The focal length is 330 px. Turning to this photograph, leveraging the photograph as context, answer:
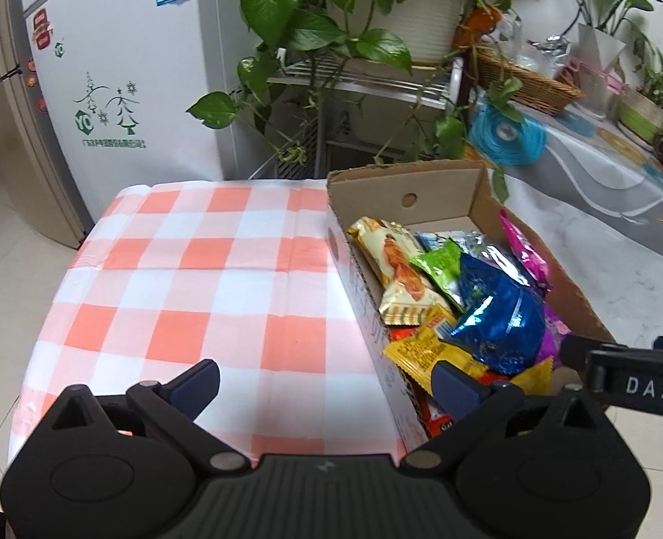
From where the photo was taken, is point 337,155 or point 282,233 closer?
point 282,233

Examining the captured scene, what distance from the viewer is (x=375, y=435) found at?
0.751 ft

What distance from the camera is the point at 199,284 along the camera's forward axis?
0.324m

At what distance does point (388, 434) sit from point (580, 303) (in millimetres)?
208

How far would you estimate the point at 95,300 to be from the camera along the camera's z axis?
302mm

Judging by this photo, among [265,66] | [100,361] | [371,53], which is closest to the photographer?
[100,361]

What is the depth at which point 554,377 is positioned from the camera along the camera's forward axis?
240 millimetres

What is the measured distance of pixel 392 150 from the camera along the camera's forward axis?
63.8 centimetres

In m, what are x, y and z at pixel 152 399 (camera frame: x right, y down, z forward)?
(-0.050, 0.036, 0.078)

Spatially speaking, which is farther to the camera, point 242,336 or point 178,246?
point 178,246

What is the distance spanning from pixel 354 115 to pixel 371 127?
4.5 cm

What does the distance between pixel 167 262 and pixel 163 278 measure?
0.97 inches

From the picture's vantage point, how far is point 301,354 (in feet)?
0.903

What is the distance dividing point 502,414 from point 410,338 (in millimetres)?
141

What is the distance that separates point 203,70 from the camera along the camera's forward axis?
0.343 meters

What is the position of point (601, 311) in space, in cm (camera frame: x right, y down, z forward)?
(53.1, 7.5, 49.4)

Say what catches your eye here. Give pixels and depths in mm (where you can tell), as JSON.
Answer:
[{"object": "white fridge", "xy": [119, 87], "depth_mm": 387}, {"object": "plant rack", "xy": [365, 73], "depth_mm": 368}, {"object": "open cardboard box", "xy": [419, 194], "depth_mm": 357}, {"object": "orange-and-white checked cloth", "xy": [195, 275], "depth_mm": 333}, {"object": "black bar marked DAS", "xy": [643, 387]}]

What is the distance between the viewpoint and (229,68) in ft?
1.250
